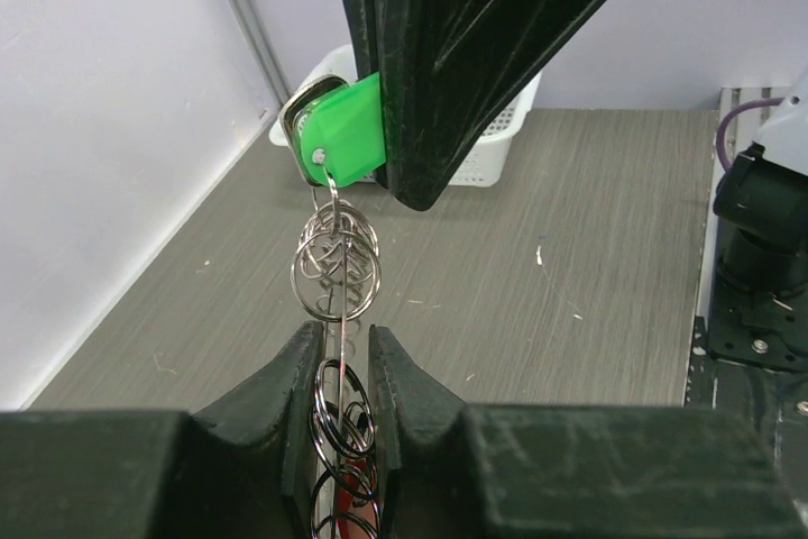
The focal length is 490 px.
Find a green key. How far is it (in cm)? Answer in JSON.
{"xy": [342, 129], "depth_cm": 11.6}
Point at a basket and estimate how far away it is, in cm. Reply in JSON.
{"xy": [481, 168], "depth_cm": 60.7}
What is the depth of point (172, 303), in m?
0.68
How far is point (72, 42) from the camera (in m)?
0.63
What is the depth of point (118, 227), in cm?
73.7
